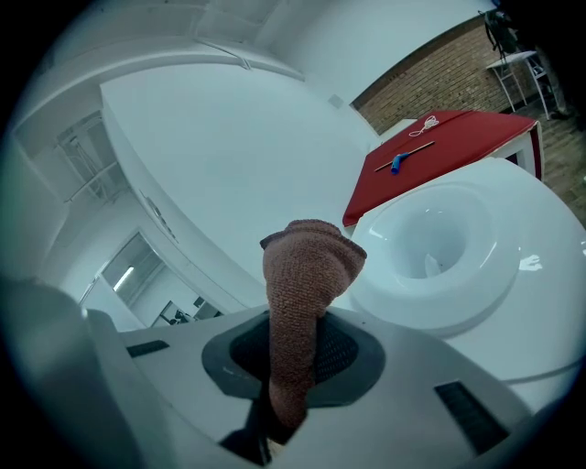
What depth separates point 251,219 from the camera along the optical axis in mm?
341

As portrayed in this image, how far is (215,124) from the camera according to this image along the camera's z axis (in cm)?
36.7

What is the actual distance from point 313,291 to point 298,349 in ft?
0.12

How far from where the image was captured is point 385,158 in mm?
691

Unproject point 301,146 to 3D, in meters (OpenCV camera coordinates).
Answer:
(0.029, -0.440, 0.596)

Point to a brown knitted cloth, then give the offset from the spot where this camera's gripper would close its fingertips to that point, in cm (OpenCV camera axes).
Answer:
[306,275], offset (1.3, -3.1, -2.9)

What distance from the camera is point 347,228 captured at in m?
0.56

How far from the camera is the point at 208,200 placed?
293 millimetres

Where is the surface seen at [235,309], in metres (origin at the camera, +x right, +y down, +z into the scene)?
(-0.863, 1.039, 1.764)

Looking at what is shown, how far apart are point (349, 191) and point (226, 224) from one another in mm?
633

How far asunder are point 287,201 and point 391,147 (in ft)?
3.03

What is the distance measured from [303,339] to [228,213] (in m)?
0.32

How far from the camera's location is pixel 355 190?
2.312 ft

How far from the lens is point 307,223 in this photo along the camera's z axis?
10.1 cm

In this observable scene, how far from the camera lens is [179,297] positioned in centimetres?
336.8

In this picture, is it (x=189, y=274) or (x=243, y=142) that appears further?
(x=189, y=274)

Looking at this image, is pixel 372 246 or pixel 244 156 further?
pixel 244 156

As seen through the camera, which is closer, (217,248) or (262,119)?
(217,248)
